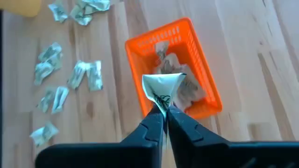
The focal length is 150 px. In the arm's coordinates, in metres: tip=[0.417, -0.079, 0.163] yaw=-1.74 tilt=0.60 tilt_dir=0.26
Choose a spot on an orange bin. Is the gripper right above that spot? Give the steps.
Orange bin: at (208, 95)
Spot straight below the gripper: (183, 110)
Gap right in the image: about 0.041 m
Gap up in the image: about 0.025 m
Image right, in the arm's axes = (cos(yaw), sin(yaw)) = (cos(-1.74), sin(-1.74)) = (-0.168, -0.986)
Image up, in the arm's axes = (-sin(yaw), cos(yaw)) = (0.986, -0.168)
Move = gap right * image right + gap up * image up = 0.041 * (-0.168, -0.986) + 0.025 * (0.986, -0.168) = (0.018, -0.045) m
Goal = tip + move = (0.417, -0.079) + (0.018, -0.045) = (0.435, -0.124) m
Distance to move = sqrt(0.018^2 + (-0.045)^2) = 0.048 m
Lined up (within 0.02 m)? 0.048 >= 0.02, so no
